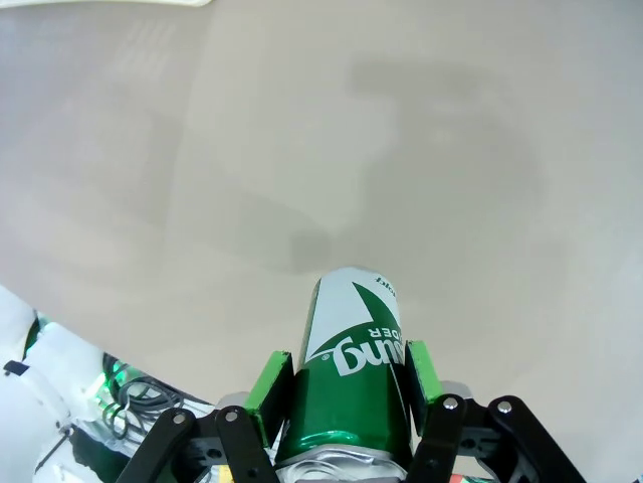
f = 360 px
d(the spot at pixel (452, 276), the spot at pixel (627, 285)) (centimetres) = 16
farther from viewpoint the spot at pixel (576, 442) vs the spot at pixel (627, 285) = spot at pixel (576, 442)
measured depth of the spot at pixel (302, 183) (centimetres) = 24
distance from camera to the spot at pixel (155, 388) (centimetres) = 47
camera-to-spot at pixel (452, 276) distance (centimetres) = 25
